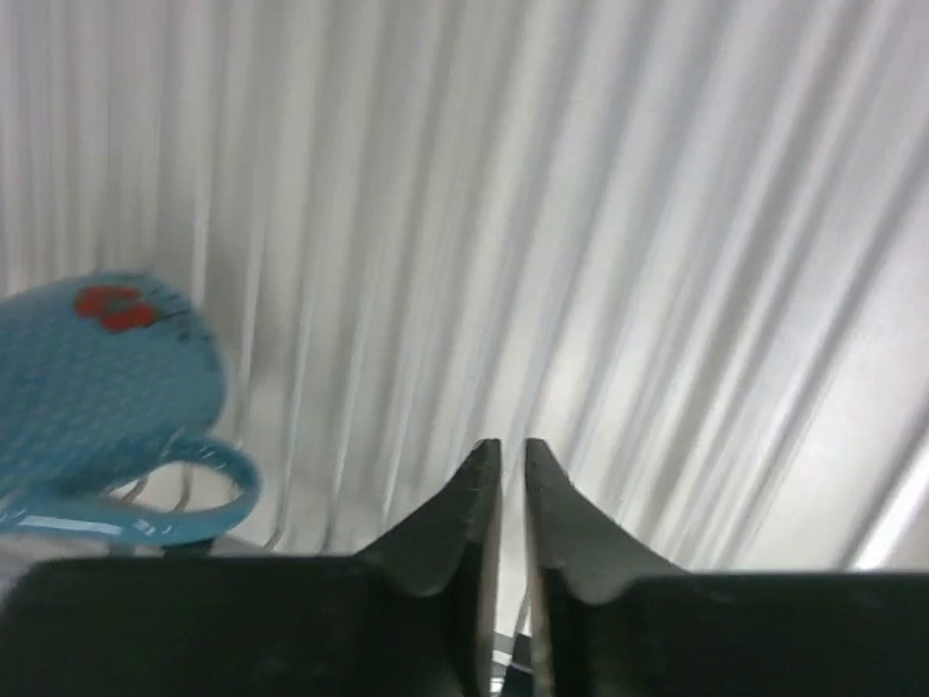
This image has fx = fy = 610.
(1) The gripper needs to line up with the blue mug; what side-to-side move does that take in cm?
Solution: Left: 13.8 centimetres.
(2) How far does the arm still need to advance before the fingertips are even with the blue mug in cm?
Solution: ~5.1 centimetres.
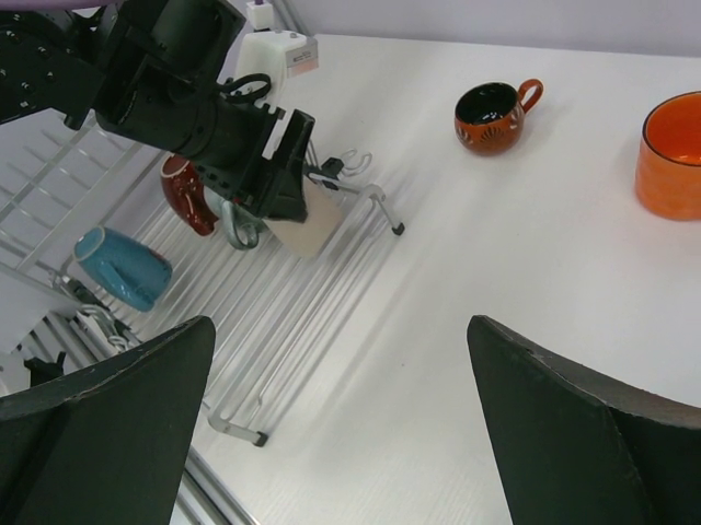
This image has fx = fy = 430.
(3) The gripper needs to line up with the orange cup near x=668, y=177; what side-to-side move does that take in cm?
Solution: Right: 28.6 centimetres.
(4) How far does the arm still need to advance before the fingertips are even with the orange cup near x=668, y=177 in cm?
Solution: ~21.9 centimetres.
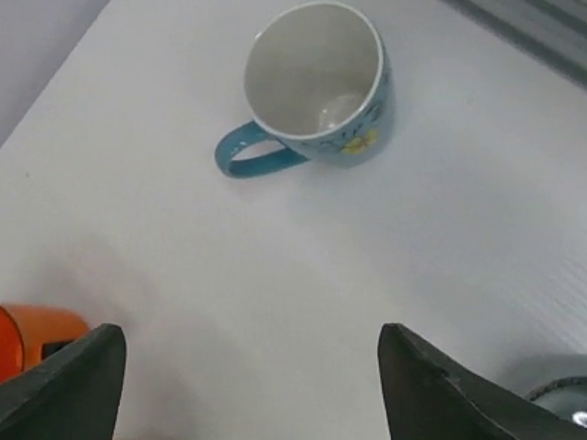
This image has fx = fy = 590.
(5) The gripper needs to line up with the blue mug; what side-to-side move does that take in cm?
Solution: Right: 4.3 centimetres.
(6) How far does the arm still need to advance before the fingertips are even with the blue mug in cm?
Solution: ~27.2 centimetres.
